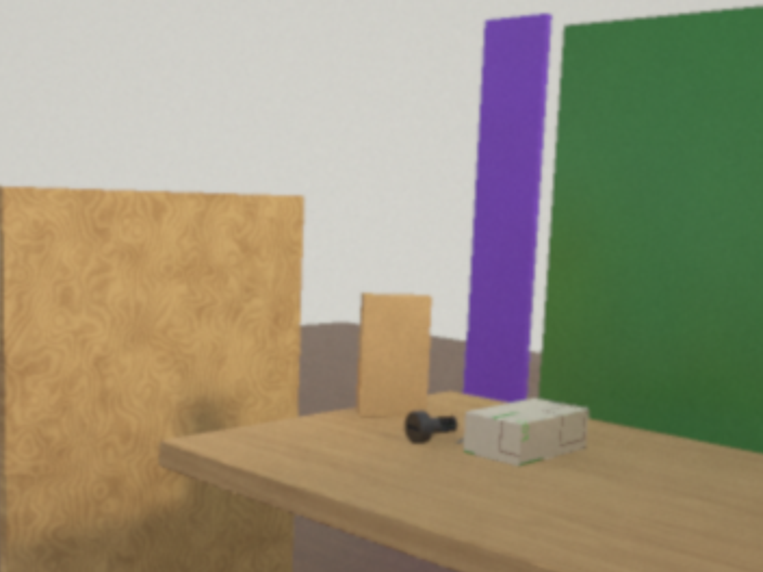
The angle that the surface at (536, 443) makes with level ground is 90°.
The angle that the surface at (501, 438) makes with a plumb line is 0°.
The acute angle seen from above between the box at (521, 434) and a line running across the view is 48°.
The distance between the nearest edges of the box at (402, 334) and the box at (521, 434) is 0.142 m.
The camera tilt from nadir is 85°.
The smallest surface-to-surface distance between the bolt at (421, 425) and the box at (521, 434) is 0.037 m.
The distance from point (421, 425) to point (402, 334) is 0.175 m.
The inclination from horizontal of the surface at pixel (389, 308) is 89°.
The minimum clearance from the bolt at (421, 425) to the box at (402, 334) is 0.109 m.
